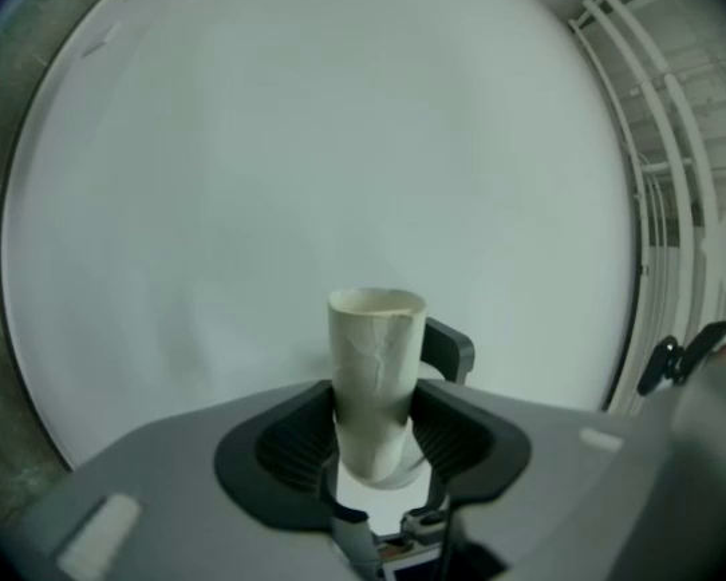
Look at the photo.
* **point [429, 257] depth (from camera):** 0.23 meters
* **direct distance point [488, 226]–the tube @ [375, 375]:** 0.25 meters
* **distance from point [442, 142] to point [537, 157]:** 0.20 meters
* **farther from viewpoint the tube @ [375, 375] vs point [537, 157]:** point [537, 157]
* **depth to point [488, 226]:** 0.24 meters
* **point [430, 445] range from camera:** 0.09 meters
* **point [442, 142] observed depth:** 0.21 meters
